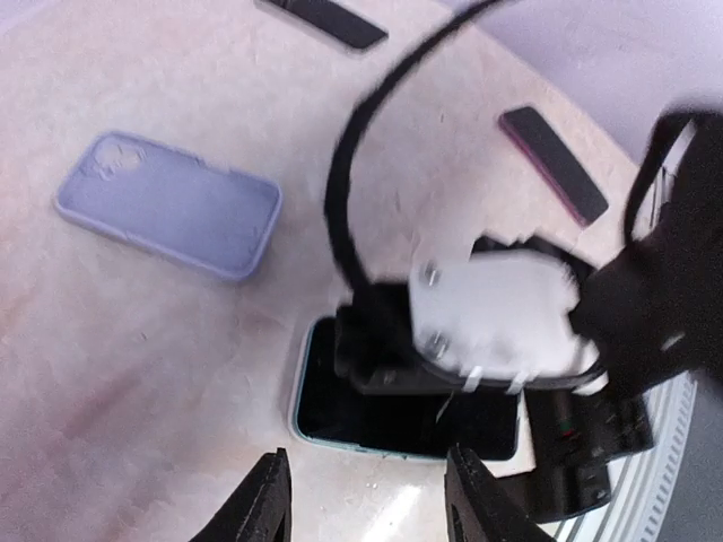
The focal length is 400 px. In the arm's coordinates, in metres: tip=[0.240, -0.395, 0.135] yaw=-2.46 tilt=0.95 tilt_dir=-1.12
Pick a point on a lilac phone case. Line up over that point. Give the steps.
Lilac phone case: pixel (170, 206)
Going straight down, the gripper lands at: (301, 461)
Offset right in the picture ≈ -0.095 m
Offset up in the picture ≈ 0.152 m
Picture right, in the arm's axes = (cos(yaw), sin(yaw)) = (cos(-2.46), sin(-2.46)) = (-0.777, -0.630)
Picture up, in the arm's axes = (-sin(yaw), cos(yaw)) = (0.630, -0.777)
Move = offset right * picture right + offset up * picture up = -0.095 * (-0.777, -0.630) + 0.152 * (0.630, -0.777) = (0.170, -0.058) m
Target = tip + move = (0.240, -0.395) + (0.170, -0.058) = (0.410, -0.453) m
Length of the move = sqrt(0.170^2 + (-0.058)^2) = 0.180 m
Lined up before the move (within 0.02 m)? 0.180 >= 0.02, so no
